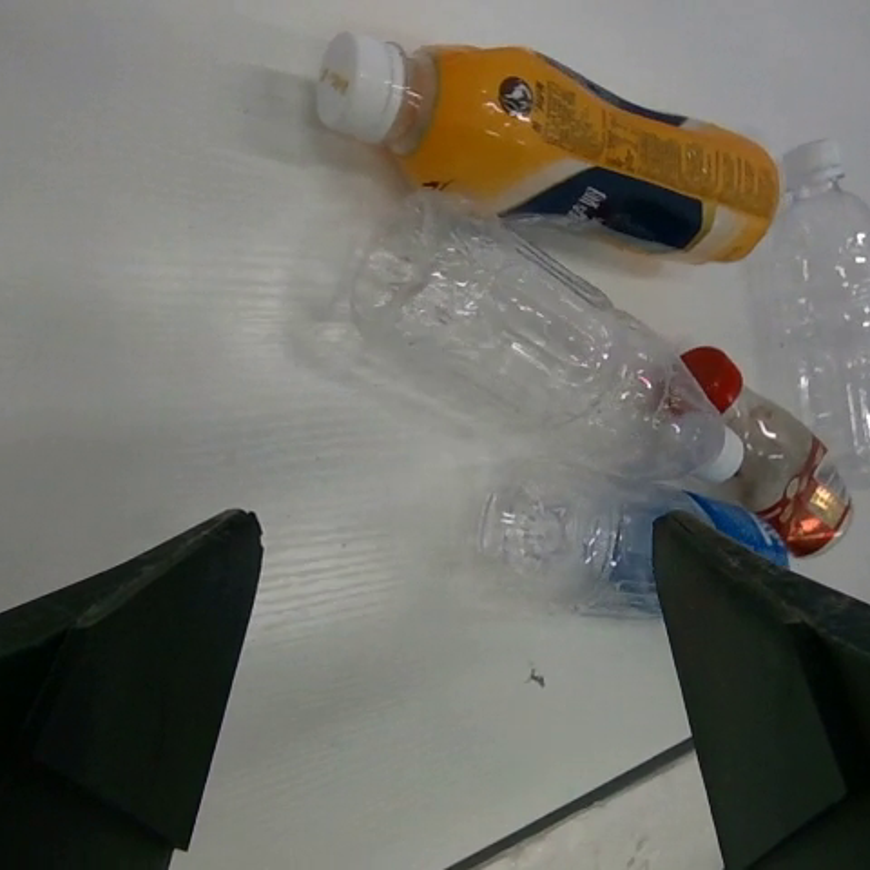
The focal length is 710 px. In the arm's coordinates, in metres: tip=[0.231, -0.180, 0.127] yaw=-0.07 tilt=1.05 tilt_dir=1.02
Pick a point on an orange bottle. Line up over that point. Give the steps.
Orange bottle: at (504, 127)
Spot straight below the gripper: (248, 490)
Gap right in the image ≈ 0.064 m
Gap up in the image ≈ 0.120 m
Image right, in the arm's axes = (cos(yaw), sin(yaw)) = (cos(-0.07), sin(-0.07)) = (0.998, -0.070)
Image up, in the arm's axes = (-sin(yaw), cos(yaw)) = (0.070, 0.998)
Move = gap right * image right + gap up * image up = 0.064 * (0.998, -0.070) + 0.120 * (0.070, 0.998) = (0.072, 0.115) m
New position = tip + move = (0.231, -0.180) + (0.072, 0.115) = (0.303, -0.065) m
Length of the move = sqrt(0.072^2 + 0.115^2) = 0.136 m
Lined up already (within 0.02 m)? 0.136 >= 0.02, so no
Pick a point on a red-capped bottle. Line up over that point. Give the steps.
Red-capped bottle: at (787, 481)
Spot straight below the gripper: (248, 490)
Gap right in the image ≈ 0.284 m
Gap up in the image ≈ -0.007 m
Image right, in the arm's axes = (cos(yaw), sin(yaw)) = (cos(-0.07), sin(-0.07)) = (0.998, -0.070)
Image up, in the arm's axes = (-sin(yaw), cos(yaw)) = (0.070, 0.998)
Move = gap right * image right + gap up * image up = 0.284 * (0.998, -0.070) + (-0.007) * (0.070, 0.998) = (0.283, -0.027) m
New position = tip + move = (0.231, -0.180) + (0.283, -0.027) = (0.514, -0.207) m
Length of the move = sqrt(0.283^2 + (-0.027)^2) = 0.284 m
Lined up already (within 0.02 m)? 0.284 >= 0.02, so no
